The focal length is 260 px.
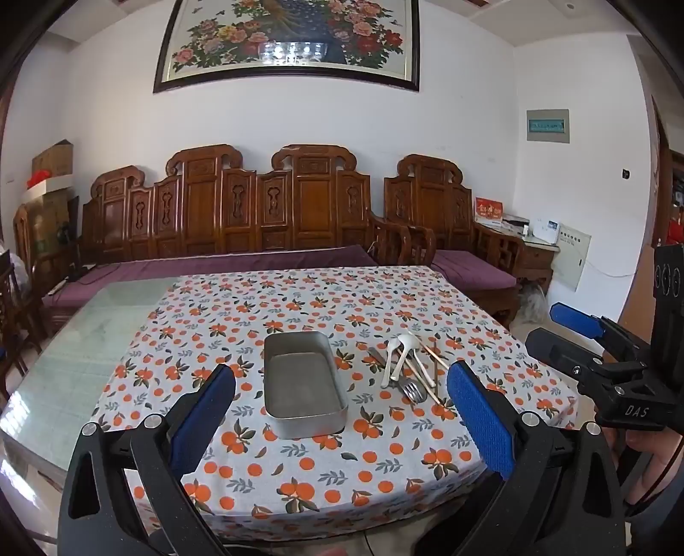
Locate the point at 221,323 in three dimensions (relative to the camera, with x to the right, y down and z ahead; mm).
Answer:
(-301, 81, 609)

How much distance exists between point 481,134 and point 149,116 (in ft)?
8.003

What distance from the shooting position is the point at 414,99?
142.3 centimetres

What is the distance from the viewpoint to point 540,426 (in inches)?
2.31

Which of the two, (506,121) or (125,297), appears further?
(506,121)

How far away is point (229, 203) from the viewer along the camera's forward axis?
1420 millimetres

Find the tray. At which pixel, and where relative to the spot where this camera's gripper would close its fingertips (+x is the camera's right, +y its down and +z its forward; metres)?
[305, 385], offset (-0.066, 0.134, 0.318)

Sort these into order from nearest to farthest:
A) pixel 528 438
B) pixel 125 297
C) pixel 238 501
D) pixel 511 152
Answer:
1. pixel 528 438
2. pixel 238 501
3. pixel 125 297
4. pixel 511 152

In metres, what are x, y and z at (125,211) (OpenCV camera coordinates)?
(-1.452, -0.533, 1.255)

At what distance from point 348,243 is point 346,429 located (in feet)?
4.467

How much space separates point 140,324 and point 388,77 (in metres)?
1.908

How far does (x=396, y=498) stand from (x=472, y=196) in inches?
80.76

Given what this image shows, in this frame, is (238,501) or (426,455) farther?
(426,455)

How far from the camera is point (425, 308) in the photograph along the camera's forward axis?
73.4cm

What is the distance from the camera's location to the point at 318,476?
0.290 m

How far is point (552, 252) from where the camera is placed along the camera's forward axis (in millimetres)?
1474

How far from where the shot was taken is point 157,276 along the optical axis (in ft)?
3.659

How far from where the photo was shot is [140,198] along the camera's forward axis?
4.157 feet
